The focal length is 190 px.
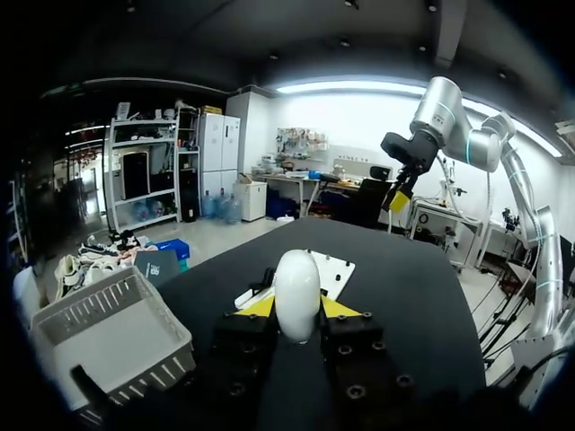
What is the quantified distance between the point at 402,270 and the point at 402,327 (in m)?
0.24

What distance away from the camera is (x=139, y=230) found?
227.7 cm

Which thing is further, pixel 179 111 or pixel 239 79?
pixel 239 79

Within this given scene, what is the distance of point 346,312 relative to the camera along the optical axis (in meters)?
0.09

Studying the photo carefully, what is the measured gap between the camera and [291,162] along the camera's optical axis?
3.65 m

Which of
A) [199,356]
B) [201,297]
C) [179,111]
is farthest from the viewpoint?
[179,111]

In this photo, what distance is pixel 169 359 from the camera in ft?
0.44

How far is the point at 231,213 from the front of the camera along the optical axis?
2.85 meters

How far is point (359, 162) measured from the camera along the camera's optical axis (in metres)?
3.02

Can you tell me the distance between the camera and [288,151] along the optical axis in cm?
365.9

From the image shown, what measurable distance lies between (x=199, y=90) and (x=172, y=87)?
62.4 cm

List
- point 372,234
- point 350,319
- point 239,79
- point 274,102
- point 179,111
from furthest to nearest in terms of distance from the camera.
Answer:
point 274,102
point 239,79
point 179,111
point 372,234
point 350,319

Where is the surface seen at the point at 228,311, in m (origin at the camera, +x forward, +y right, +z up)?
(0.316, -0.137, -0.162)

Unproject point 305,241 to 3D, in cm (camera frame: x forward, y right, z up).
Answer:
(65.0, 1.4, -5.4)

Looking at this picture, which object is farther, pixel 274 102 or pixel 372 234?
pixel 274 102

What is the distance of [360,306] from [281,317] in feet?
1.03

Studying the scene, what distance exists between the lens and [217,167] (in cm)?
313.9

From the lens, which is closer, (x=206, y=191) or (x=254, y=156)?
(x=206, y=191)

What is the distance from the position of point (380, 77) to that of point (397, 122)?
82.7 cm

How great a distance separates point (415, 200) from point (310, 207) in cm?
164.3

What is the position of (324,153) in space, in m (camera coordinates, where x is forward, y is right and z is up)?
(3.298, 0.439, 1.348)

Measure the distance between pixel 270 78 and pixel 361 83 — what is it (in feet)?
5.97

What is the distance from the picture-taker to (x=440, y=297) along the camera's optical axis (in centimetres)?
36.8
